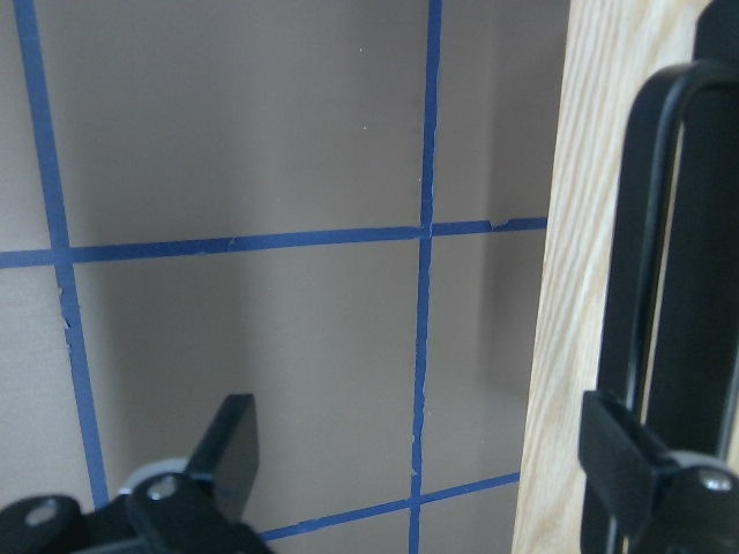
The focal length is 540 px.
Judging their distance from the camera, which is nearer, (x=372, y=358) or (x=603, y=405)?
(x=603, y=405)

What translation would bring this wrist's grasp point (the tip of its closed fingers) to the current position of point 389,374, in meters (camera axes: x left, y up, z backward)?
(0.003, -0.042, -0.277)

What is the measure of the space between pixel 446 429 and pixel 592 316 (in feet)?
0.82

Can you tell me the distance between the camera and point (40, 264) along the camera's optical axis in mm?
331

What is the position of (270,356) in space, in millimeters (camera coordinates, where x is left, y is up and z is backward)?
(79, -60, -398)

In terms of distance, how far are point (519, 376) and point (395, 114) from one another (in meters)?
0.25

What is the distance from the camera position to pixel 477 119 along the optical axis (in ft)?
1.31

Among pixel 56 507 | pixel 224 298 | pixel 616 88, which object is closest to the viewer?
pixel 56 507

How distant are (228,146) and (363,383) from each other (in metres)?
0.21

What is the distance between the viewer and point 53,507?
9.4 cm

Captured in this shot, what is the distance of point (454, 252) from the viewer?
424 mm

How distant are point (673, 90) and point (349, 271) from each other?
0.920 ft

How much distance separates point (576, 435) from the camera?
0.27 m

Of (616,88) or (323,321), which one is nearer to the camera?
(616,88)

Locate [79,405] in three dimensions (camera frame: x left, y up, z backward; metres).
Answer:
(0.201, -0.088, -0.362)

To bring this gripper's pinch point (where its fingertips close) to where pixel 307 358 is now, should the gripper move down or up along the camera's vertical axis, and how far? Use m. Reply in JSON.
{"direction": "down", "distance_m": 0.024}

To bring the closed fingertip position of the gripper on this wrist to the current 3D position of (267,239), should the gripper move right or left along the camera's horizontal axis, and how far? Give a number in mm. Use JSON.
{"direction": "left", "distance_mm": 88}

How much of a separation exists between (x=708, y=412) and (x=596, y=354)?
0.297ft

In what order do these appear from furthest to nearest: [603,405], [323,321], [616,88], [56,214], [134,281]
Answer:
[323,321] → [134,281] → [56,214] → [616,88] → [603,405]

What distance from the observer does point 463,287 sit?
0.44 m

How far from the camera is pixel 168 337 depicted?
0.37 meters

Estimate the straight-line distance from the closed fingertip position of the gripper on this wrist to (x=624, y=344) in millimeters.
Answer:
64

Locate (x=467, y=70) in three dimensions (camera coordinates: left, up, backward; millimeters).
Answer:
(-63, 146, -386)

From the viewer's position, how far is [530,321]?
0.47m

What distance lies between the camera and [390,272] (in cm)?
41.1

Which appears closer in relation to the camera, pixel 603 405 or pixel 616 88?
pixel 603 405

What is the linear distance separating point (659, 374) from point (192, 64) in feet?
0.99
